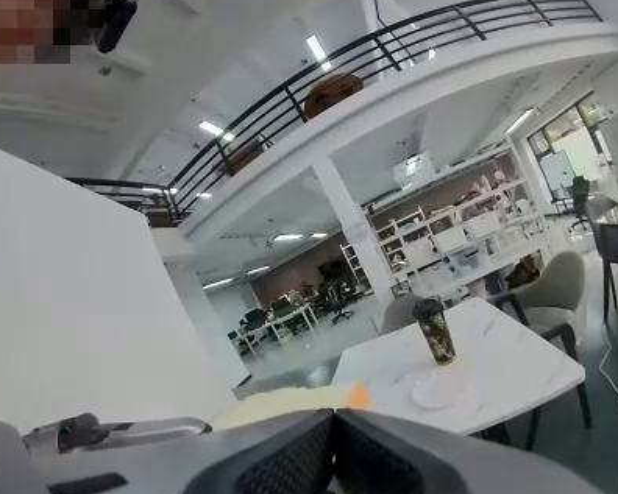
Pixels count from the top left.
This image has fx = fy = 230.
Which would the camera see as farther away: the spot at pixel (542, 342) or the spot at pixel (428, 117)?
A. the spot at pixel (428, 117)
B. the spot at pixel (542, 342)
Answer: A
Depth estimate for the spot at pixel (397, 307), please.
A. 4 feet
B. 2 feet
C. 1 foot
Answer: A
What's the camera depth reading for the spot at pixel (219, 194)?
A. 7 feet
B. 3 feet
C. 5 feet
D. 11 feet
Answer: D
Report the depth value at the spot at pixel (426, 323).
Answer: 2 feet
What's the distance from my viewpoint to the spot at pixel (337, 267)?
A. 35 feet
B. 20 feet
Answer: B
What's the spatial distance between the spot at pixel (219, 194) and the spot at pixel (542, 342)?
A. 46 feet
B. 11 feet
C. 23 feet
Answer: B
